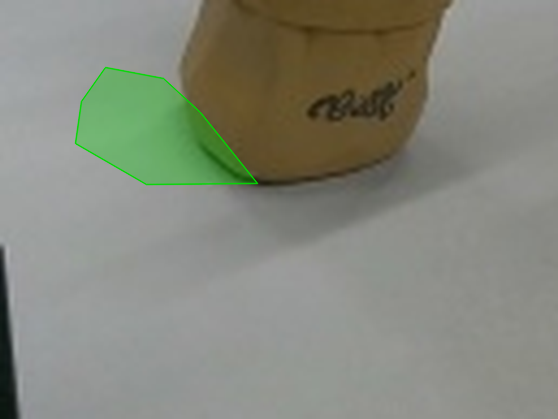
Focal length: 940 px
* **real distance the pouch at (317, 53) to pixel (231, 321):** 8.4 cm
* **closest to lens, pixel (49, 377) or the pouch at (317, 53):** pixel (49, 377)
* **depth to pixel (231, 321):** 26.6 cm
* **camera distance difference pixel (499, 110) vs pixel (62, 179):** 6.8 cm
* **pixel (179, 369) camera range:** 25.1 cm
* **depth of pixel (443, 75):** 38.4 cm
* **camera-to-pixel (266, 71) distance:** 28.7 cm
